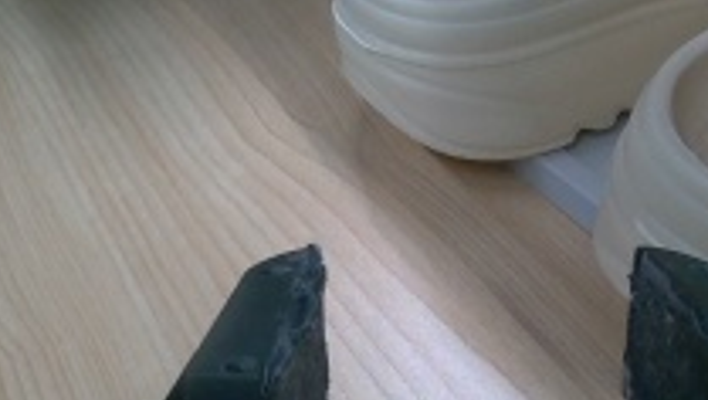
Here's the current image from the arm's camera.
Q1. How far back from the lens is point (503,120), in centimeters? Number only.
A1. 20.5

Q2. How far does point (69,113) lie from the point of view of this shot, in centimeters? Number only.
A2. 29.1

Q3. Length of the straight line joining point (503,120) and point (337,106), in centimeters? Number only.
A3. 8.1

Q4. Estimate depth: point (337,306). (Unit: centimeters) Number only.
A4. 21.0

Q5. What's the range from the camera to point (188,79), in centimeters? Number only.
A5. 29.4

Q6. What is the distance between the camera and point (306,103), in centimeters? Number only.
A6. 27.3

Q7. For this image, determine the depth of point (337,106). (Unit: centimeters) Number only.
A7. 27.0

Q8. Give the depth of point (411,59) relative to the camera. (Unit: centimeters) Number only.
A8. 19.9

